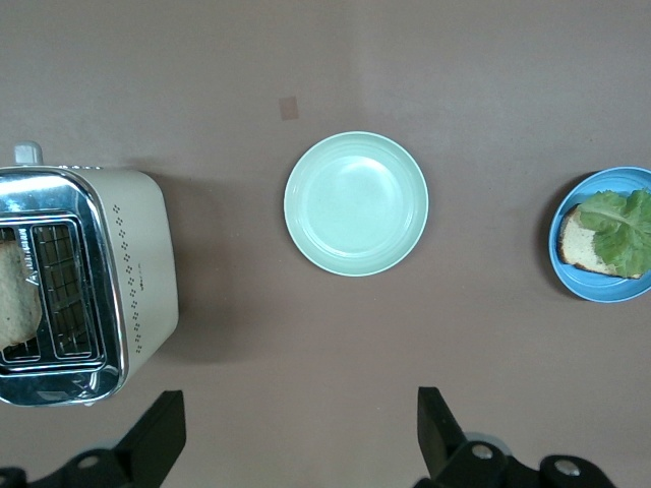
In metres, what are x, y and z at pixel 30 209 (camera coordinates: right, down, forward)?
(-0.284, -0.037, 0.371)

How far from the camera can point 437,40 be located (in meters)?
0.527

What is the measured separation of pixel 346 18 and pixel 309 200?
0.246 m

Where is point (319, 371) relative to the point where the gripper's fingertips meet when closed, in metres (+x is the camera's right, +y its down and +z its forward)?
(-0.003, 0.129, 0.447)

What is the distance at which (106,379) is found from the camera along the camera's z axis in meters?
0.412

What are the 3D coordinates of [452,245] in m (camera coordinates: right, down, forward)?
(0.182, -0.004, 0.580)

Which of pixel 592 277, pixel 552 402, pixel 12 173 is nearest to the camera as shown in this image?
pixel 12 173

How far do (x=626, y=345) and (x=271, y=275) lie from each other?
568 millimetres

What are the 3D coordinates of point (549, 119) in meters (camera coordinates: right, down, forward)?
(0.311, -0.182, 0.551)

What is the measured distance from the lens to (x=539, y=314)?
60.4 centimetres

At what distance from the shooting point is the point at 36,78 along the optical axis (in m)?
0.521

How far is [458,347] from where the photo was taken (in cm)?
61.0

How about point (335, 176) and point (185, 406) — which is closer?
point (335, 176)

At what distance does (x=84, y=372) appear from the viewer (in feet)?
1.338

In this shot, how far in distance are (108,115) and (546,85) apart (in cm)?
60.4

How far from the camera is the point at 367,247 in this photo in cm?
57.1

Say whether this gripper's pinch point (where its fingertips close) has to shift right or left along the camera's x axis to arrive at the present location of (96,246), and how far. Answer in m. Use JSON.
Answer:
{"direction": "left", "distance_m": 0.218}

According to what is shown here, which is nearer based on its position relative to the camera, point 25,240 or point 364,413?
point 25,240

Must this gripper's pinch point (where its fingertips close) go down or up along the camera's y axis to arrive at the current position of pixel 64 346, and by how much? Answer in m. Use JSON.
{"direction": "down", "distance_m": 0.039}

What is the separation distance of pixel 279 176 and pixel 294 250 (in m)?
0.108

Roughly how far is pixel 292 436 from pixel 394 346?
222mm

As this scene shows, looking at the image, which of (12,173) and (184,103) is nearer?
(12,173)

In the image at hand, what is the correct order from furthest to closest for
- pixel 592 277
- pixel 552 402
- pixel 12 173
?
pixel 552 402 → pixel 592 277 → pixel 12 173

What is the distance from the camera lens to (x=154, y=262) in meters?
0.484

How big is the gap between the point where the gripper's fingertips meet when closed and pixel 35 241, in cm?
35.8

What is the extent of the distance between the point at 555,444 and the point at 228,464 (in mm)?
540

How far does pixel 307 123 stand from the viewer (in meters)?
0.542
